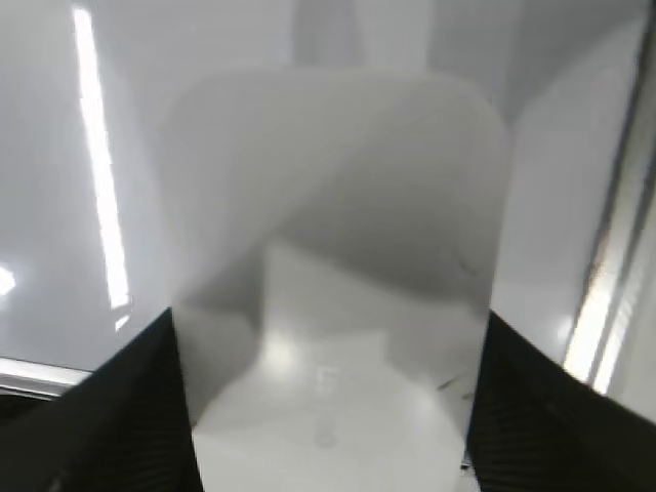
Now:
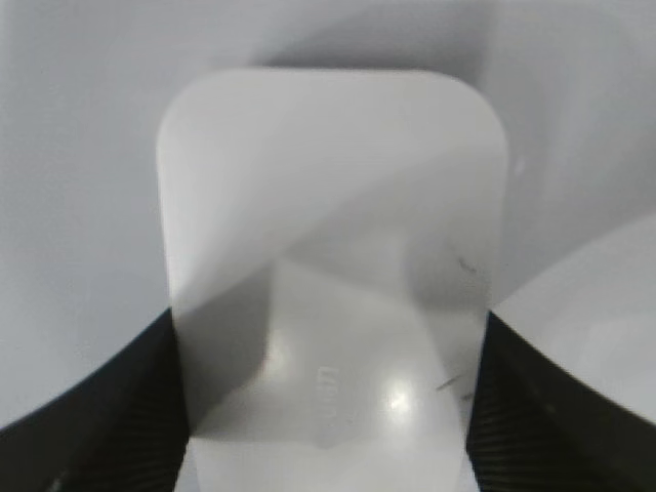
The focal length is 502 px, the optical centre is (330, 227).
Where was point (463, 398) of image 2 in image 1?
moved
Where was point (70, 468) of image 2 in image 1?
on the gripper
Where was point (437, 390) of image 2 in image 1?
moved
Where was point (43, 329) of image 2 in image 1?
out of view
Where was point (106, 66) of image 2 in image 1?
out of view
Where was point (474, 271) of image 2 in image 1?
moved
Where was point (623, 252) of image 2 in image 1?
out of view
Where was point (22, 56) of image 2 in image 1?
out of view
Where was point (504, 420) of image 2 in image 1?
on the gripper
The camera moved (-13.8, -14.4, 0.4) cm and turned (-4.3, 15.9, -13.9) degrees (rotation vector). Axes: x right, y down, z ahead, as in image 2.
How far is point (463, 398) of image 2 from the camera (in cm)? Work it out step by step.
Match in image 1: it moved, so can't triangulate
Depth by eye ≈ 10.4 cm
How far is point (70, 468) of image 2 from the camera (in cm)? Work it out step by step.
Match in image 1: it moves with the camera, so can't triangulate
Depth by eye ≈ 6.0 cm
